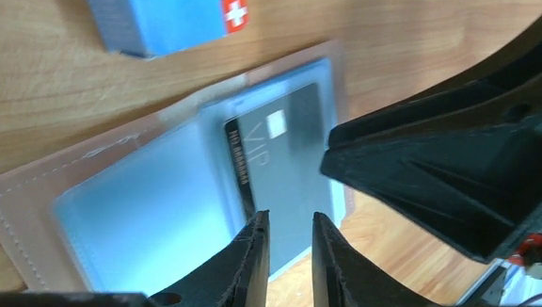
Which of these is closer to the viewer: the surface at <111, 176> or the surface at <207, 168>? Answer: The surface at <111, 176>
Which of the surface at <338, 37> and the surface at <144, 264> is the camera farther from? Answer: The surface at <338, 37>
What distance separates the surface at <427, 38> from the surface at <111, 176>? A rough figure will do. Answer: 0.21 meters
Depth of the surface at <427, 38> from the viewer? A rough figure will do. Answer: 0.26 meters
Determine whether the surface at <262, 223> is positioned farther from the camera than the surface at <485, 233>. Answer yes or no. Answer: No
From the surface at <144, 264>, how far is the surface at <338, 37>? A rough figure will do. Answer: 0.14 meters
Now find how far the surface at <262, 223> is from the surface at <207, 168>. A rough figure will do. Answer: 0.05 meters
